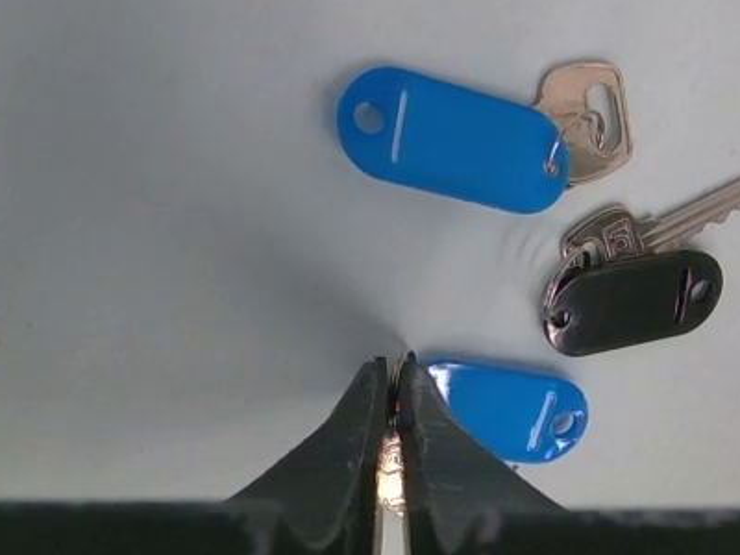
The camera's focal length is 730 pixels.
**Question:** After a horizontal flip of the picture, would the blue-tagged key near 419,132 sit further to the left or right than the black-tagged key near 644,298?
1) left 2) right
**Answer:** 2

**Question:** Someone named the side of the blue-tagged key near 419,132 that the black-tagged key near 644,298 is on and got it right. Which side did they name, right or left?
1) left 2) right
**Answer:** 2

